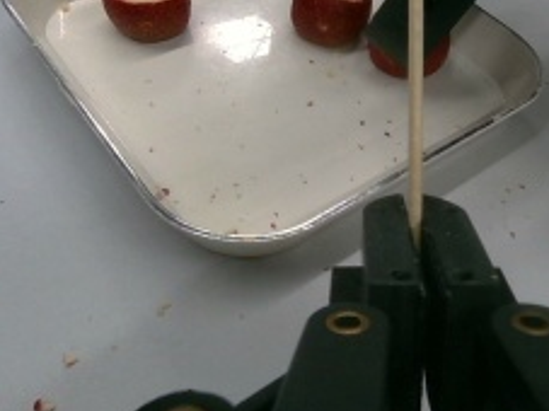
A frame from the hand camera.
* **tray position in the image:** (243, 139)
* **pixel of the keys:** No keys in view
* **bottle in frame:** N
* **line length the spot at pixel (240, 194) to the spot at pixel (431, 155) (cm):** 5.9
